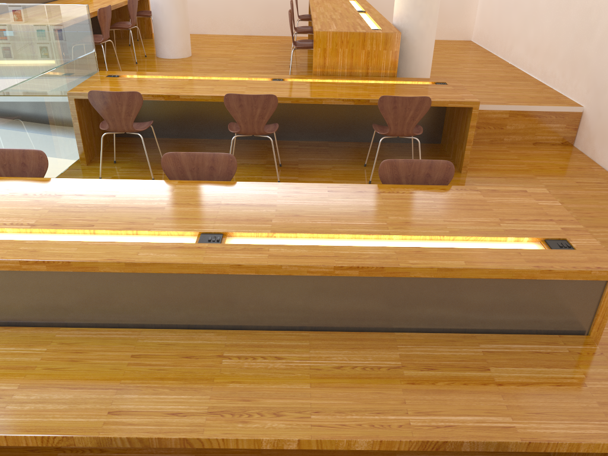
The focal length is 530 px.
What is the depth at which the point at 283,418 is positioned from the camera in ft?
5.64

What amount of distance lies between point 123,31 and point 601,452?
25.2 feet

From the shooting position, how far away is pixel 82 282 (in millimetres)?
2011

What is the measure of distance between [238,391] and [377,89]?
10.3 ft

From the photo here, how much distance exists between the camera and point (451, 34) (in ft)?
26.4

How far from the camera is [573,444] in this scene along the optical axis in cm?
167

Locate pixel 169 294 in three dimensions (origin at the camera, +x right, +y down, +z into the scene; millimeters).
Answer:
(-521, 256, 2038)

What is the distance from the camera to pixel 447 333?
212 centimetres

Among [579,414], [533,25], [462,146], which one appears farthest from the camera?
[533,25]

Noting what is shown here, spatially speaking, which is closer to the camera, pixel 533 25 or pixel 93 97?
pixel 93 97

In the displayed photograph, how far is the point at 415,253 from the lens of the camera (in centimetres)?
206

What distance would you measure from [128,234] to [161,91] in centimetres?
225

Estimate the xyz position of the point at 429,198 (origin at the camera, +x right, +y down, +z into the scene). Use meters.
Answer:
(0.60, -0.14, 2.50)

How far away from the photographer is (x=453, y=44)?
777 cm

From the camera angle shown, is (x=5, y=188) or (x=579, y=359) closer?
(x=579, y=359)

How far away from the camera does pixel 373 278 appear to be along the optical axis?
6.58 feet

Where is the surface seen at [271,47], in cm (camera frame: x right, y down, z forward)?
(-45, -245, 716)

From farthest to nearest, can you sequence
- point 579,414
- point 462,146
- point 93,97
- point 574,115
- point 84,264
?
point 574,115 → point 462,146 → point 93,97 → point 84,264 → point 579,414

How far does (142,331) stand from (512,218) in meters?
1.65

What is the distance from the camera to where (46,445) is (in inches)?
65.3

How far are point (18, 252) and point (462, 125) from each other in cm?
350

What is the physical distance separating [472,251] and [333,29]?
3.19 metres

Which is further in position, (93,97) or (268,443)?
(93,97)
